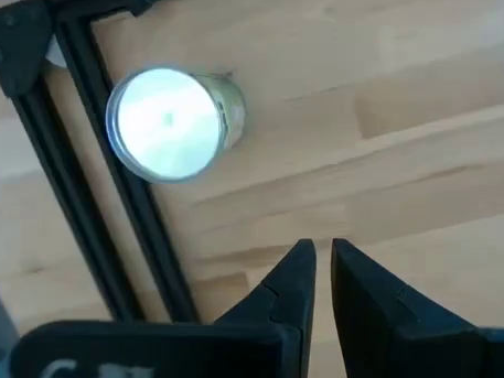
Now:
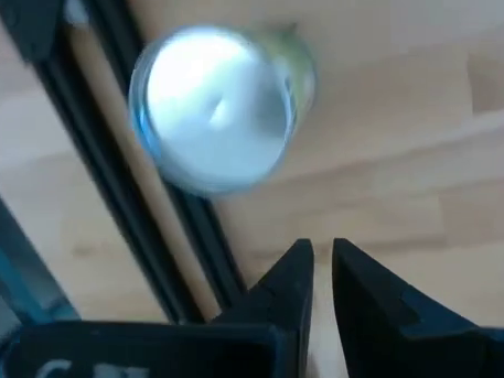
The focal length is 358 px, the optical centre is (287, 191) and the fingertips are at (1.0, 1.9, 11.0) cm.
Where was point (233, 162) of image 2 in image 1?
[181, 163]
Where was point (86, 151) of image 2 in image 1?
[52, 169]
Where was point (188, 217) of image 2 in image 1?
[142, 229]
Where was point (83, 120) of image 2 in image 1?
[52, 144]
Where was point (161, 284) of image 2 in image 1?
[114, 296]
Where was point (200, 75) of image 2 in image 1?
[158, 101]
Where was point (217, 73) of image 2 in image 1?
[170, 99]
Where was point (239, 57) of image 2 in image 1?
[186, 88]
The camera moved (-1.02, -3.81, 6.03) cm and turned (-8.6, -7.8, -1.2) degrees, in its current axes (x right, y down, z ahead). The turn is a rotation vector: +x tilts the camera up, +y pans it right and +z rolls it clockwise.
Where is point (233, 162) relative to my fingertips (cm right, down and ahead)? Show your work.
Match in image 1: (181, 163)
Lens distortion: small
With the camera's turn undone = (181, 163) rotated by (8.6, 7.8, 1.2) degrees = (232, 108)
Parallax in y = 108 − 162 = -54 px
Pixels from centre = 108 − 191 = -83 px
Depth = (focal length × move down − pixels from centre × move ahead) / parallax = (358 × (-3.81) − (-83) × 6.03) / (-54) = (-1363.98 − (-500.49)) / (-54) = -863.49 / (-54) = 16.0 cm
Right of the camera = (x − centre x) × depth / focal length = (233 − 287) × 16.0 / 358 = -2.4 cm
Down from the camera = (y − centre y) × depth / focal length = (162 − 191) × 16.0 / 358 = -1.3 cm
Offset = (right, down, depth) − fingertips = (-2.4, -1.3, 16.0) − (1.0, 1.9, 11.0) = (-3.4, -3.2, 5.0) cm
Is that point where the fingertips would close? no
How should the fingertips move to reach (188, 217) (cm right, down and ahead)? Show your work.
Match in image 1: (142, 229)
Lens distortion: small
With the camera's turn undone = (142, 229) rotated by (8.6, 7.8, 1.2) degrees = (196, 172)
Parallax in y = 172 − 217 = -45 px
Pixels from centre = 172 − 191 = -19 px
Depth = (focal length × move down − pixels from centre × move ahead) / parallax = (358 × (-3.81) − (-19) × 6.03) / (-45) = (-1363.98 − (-114.57)) / (-45) = -1249.41 / (-45) = 27.8 cm
Right of the camera = (x − centre x) × depth / focal length = (188 − 287) × 27.8 / 358 = -7.7 cm
Down from the camera = (y − centre y) × depth / focal length = (217 − 191) × 27.8 / 358 = 2.0 cm
Offset = (right, down, depth) − fingertips = (-7.7, 2.0, 27.8) − (1.0, 1.9, 11.0) = (-8.7, 0.1, 16.8) cm
Is that point where the fingertips would close? no
